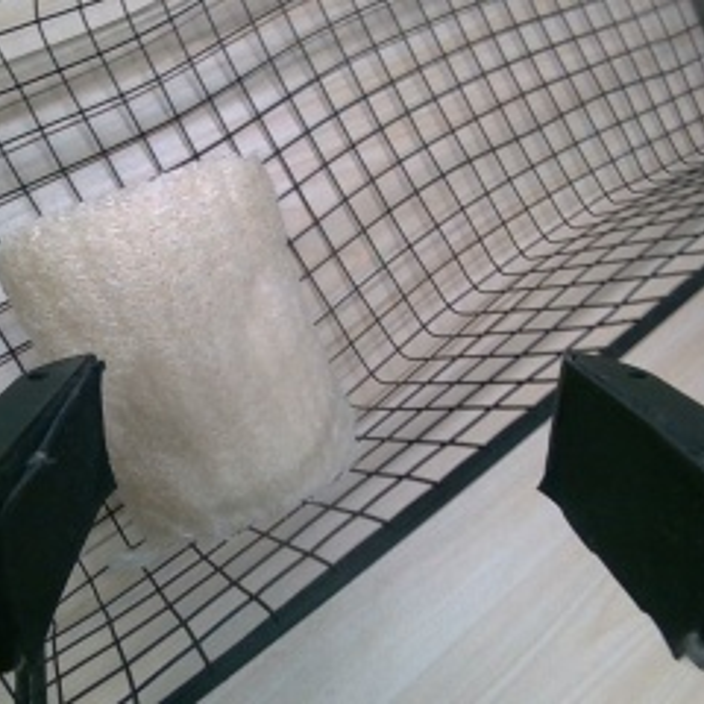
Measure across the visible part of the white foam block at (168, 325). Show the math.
True size: about 7.2 cm
Edges: (120, 191), (242, 528)
Size in the image = sqrt((242 - 120)^2 + (528 - 191)^2) = 358 px
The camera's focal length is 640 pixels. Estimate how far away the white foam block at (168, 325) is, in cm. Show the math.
Distance = focal length * true size / size in the image = 640 * 7.2 / 358 = 12.9 cm
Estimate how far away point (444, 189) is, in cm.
22.7
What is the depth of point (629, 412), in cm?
7.9
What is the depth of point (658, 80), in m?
0.271
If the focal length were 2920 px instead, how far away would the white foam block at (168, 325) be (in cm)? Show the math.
Distance = focal length * true size / size in the image = 2920 * 7.2 / 358 = 58.7 cm
